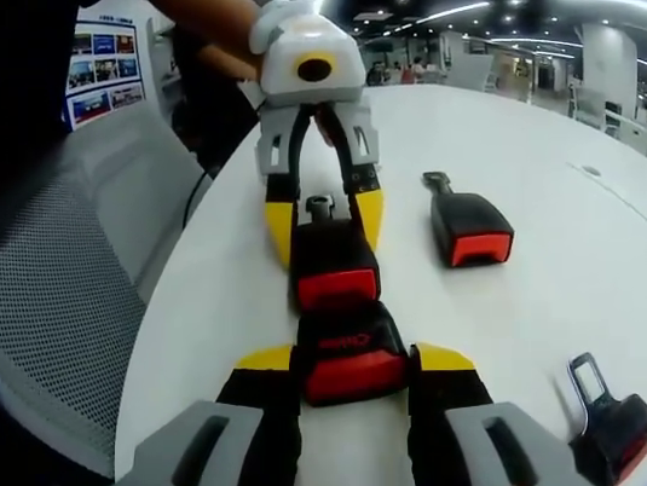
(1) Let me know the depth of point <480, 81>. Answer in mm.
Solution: About 1032 mm.
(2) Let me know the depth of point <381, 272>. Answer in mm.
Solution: About 181 mm.
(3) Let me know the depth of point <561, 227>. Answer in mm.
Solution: About 169 mm.
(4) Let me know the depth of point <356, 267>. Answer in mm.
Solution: About 143 mm.
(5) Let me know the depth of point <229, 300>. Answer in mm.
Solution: About 185 mm.
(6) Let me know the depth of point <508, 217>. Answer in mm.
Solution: About 200 mm.
